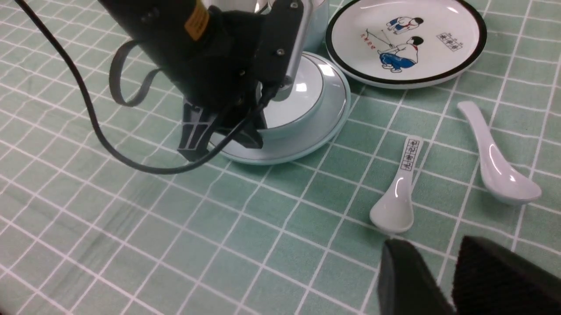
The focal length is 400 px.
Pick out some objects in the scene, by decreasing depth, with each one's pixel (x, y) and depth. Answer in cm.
- light blue plate: [334, 111], 44.4 cm
- white bowl: [288, 117], 41.0 cm
- white ceramic spoon: [393, 213], 36.6 cm
- white ceramic spoon: [507, 185], 36.2 cm

